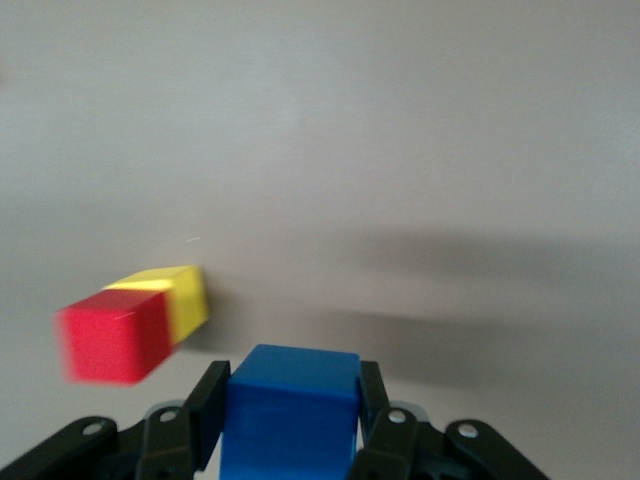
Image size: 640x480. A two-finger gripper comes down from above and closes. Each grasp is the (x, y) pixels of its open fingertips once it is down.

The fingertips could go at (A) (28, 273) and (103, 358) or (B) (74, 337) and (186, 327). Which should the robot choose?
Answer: B

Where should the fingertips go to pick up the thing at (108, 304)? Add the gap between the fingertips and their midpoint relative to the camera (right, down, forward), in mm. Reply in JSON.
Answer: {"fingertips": [[81, 285], [166, 379]], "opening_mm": 86, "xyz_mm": [-134, 62, 260]}

